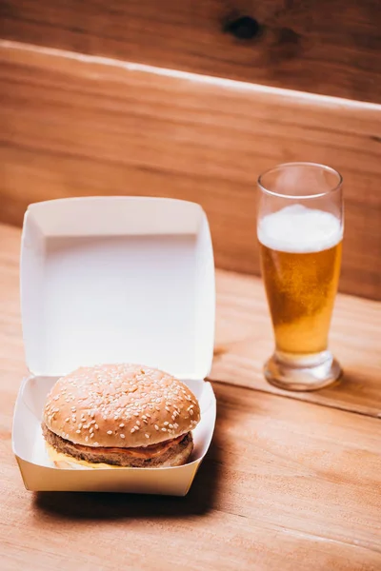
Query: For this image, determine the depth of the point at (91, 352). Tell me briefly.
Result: 94.4 centimetres, roughly.
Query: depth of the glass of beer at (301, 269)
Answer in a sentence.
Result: I'd say 89.3 centimetres.
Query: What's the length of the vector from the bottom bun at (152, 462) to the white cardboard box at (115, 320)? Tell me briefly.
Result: Estimated: 16.8 centimetres.
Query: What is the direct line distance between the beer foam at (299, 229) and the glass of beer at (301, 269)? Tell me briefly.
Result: About 2.9 centimetres, straight-line.
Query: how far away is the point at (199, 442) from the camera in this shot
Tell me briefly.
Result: 86.2 centimetres.
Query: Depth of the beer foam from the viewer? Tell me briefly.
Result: 90.1 centimetres or so.
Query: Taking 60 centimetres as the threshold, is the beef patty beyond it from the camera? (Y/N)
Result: Y
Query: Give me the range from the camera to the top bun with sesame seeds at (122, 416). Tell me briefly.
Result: Roughly 81.9 centimetres.
